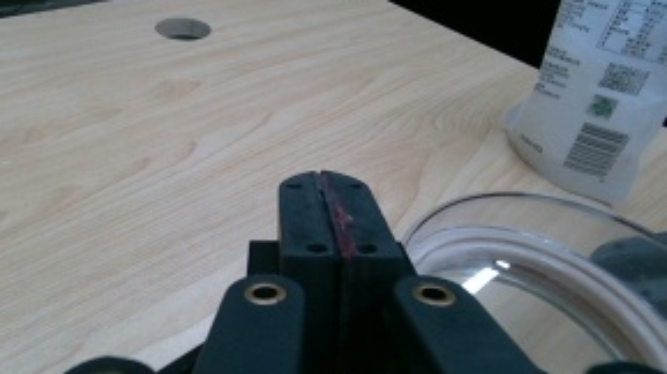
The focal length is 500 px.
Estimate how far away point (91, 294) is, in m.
0.23
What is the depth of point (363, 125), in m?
0.36
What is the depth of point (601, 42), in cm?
28.3
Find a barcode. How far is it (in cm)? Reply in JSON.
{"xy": [598, 146], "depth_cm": 30.4}
